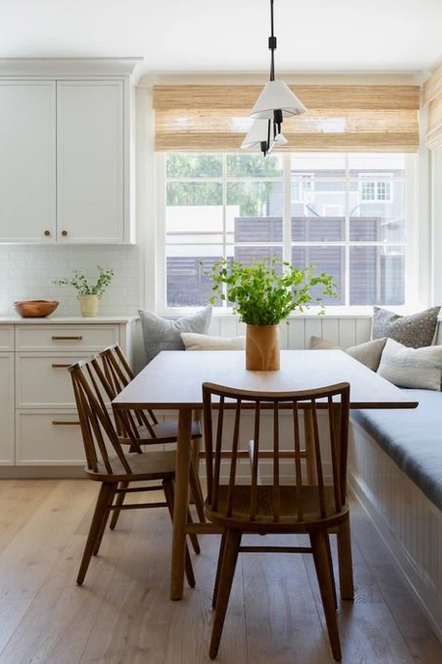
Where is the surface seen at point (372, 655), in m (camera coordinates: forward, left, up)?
(2.35, -0.48, -1.01)

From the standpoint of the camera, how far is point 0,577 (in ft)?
9.89

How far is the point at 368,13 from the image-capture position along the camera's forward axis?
3.70 m

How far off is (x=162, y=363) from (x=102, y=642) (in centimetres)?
135

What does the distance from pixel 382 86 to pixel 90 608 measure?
367 centimetres

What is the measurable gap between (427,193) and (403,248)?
40 cm

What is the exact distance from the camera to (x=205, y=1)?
3537mm

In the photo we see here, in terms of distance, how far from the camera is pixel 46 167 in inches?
180

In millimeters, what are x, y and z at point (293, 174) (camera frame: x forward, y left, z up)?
(4938, -494, 1071)

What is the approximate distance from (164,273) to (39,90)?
1416mm

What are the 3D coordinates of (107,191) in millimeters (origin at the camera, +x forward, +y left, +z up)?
(4562, 707, 876)

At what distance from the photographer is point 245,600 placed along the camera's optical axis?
279 centimetres

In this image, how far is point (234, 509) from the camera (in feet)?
7.76

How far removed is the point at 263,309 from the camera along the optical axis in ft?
10.3

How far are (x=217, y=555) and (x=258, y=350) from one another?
894 mm

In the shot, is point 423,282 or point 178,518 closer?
point 178,518

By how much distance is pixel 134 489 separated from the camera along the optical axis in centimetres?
300

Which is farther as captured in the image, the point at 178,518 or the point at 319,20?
the point at 319,20

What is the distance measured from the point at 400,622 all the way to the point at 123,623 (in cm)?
96

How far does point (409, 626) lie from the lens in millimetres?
2551

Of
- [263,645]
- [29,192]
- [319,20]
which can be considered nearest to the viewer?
[263,645]

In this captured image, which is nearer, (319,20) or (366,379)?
(366,379)

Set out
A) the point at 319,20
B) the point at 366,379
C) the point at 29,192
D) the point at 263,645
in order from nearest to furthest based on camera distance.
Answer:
the point at 263,645 < the point at 366,379 < the point at 319,20 < the point at 29,192
